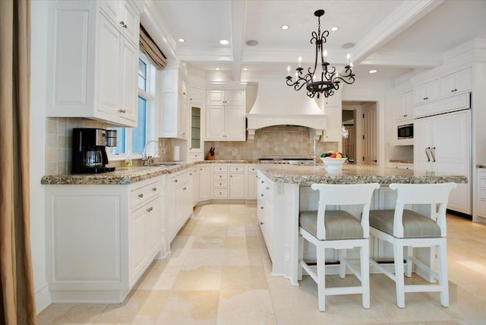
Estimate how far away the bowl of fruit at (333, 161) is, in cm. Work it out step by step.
Endpoints: (320, 158), (347, 158)
Actual span ~ 25.0 cm
Apparent span = 347 - 320 = 27 px
Focal length ~ 240 px
Depth = focal length * actual span / apparent span = 240 * 25.0 / 27 = 222.2 cm
